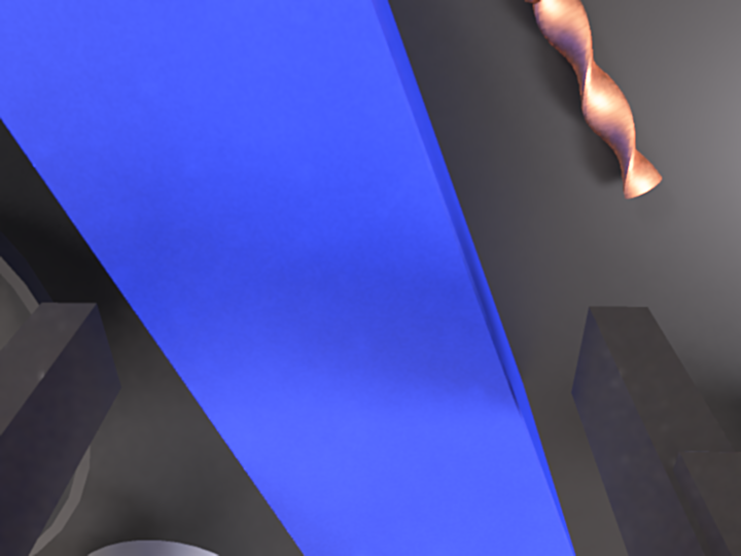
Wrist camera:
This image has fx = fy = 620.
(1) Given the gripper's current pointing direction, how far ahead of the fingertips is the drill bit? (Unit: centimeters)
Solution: The along-axis distance from the fingertips to the drill bit works out to 5.5 cm.
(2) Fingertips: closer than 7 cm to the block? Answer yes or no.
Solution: yes
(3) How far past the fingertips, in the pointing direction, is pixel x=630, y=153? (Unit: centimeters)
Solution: Measured along the approach axis, the fingertips are short of pixel x=630, y=153 by 5.3 cm.
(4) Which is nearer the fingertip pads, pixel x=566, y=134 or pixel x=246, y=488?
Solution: The hand is nearer to either pixel x=566, y=134 or pixel x=246, y=488, and that one is pixel x=566, y=134.
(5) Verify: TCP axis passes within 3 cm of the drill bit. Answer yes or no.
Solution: no
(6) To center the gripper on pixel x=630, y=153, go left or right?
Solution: Measured against the claw, pixel x=630, y=153 lies right.
